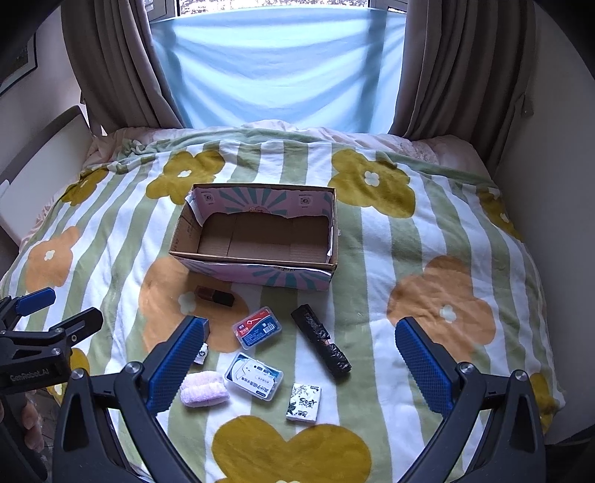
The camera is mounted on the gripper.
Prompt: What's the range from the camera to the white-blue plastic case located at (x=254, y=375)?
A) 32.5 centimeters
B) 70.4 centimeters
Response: A)

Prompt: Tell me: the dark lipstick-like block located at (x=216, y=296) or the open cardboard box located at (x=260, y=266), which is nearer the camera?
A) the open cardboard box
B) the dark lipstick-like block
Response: A)

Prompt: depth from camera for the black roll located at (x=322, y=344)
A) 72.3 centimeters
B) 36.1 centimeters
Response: B)

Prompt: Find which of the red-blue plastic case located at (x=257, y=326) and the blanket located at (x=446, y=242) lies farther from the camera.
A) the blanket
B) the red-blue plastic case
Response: A)

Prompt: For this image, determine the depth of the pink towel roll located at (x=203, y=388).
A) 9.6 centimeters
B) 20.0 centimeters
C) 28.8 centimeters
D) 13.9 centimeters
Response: C)

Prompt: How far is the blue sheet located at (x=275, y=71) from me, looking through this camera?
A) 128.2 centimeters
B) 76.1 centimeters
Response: B)

